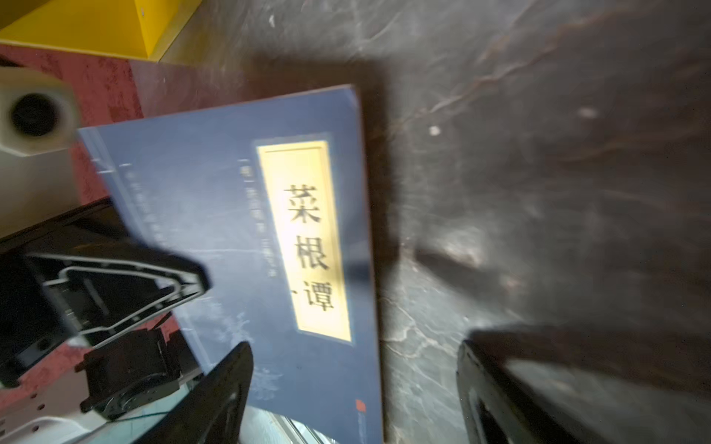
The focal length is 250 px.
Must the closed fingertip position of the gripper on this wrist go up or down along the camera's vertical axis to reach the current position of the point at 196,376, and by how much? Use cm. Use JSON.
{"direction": "down", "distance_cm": 15.9}

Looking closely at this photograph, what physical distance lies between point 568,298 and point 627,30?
0.060 meters

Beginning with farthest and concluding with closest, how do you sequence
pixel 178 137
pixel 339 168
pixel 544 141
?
pixel 178 137
pixel 339 168
pixel 544 141

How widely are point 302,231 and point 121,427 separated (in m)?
0.386

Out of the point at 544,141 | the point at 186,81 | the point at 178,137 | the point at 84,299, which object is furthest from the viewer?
the point at 186,81

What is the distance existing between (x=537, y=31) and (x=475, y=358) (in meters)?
0.089

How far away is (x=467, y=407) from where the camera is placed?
0.276 feet

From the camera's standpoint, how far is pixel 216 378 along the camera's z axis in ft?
0.250

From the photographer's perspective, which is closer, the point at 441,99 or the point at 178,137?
the point at 441,99

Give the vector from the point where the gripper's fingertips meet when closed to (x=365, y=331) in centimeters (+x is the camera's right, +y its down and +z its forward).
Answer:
(0.8, -0.1, 2.0)

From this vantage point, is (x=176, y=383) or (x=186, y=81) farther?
(x=176, y=383)

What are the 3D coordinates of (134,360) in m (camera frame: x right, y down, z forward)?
(-0.265, 0.166, 0.305)

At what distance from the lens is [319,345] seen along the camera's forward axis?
130 mm

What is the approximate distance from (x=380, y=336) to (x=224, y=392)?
7.8 centimetres

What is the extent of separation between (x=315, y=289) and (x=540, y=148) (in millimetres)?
96

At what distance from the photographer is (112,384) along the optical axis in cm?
28.5

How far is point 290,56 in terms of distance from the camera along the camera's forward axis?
13.2 cm

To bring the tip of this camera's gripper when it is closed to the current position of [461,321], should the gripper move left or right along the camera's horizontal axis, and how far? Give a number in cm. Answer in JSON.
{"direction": "right", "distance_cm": 4.3}

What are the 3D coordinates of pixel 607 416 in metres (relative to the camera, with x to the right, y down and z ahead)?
(0.071, 0.052, 0.069)

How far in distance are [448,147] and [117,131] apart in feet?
0.503

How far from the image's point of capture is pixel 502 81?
0.069m

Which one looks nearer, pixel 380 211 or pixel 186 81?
pixel 380 211

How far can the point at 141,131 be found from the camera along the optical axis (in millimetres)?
119

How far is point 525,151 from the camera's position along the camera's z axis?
69 mm

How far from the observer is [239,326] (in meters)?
0.150

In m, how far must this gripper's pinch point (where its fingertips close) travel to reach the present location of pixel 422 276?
0.042

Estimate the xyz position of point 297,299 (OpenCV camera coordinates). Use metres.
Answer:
(-0.026, 0.038, 0.123)
